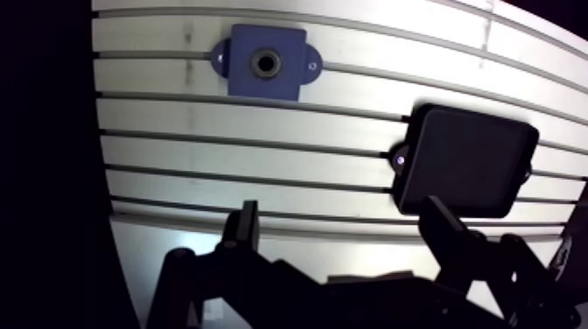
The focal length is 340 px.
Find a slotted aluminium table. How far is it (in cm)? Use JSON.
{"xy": [220, 166], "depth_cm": 41.0}
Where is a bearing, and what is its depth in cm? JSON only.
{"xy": [266, 62], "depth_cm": 32.8}
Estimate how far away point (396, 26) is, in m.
0.329
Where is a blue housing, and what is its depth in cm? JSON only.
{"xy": [248, 81], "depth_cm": 33.6}
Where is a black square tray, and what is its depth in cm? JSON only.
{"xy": [468, 162], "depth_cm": 40.3}
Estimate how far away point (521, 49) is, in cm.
33.1
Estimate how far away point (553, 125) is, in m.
0.378
